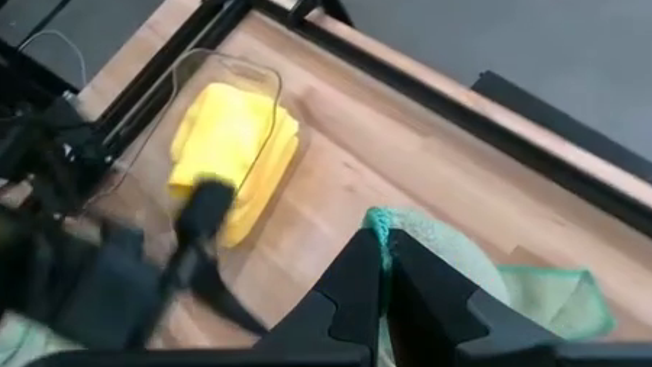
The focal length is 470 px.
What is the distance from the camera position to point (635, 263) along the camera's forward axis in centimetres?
40.9

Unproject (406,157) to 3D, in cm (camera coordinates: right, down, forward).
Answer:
(9.2, -3.0, 53.5)

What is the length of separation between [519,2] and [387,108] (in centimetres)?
134.3

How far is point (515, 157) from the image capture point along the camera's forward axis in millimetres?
484

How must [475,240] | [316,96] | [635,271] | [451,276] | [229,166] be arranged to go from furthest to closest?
[316,96] → [229,166] → [475,240] → [635,271] → [451,276]

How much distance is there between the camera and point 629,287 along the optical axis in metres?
0.40

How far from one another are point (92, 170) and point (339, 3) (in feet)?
1.43

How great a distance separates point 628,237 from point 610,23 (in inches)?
53.08

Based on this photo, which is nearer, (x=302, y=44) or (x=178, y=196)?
(x=178, y=196)

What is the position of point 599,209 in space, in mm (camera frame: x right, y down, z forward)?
(259, 25, 436)

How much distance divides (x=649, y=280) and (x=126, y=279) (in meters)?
0.42

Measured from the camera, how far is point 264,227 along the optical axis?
1.881 ft

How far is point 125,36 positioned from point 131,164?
2.02 meters

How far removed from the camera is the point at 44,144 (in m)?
0.66

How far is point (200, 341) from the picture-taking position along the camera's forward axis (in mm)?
544

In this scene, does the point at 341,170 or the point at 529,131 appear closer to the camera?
the point at 529,131

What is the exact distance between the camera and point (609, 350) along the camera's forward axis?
0.04 meters

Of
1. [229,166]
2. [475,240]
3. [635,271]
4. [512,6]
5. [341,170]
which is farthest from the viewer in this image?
[512,6]

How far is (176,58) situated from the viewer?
742 mm

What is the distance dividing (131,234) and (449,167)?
33.8 centimetres

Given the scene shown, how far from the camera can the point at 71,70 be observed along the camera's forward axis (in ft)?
8.19

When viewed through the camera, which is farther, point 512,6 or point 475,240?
point 512,6

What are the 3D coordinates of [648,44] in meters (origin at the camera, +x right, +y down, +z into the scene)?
(0.990, -0.427, 1.388)
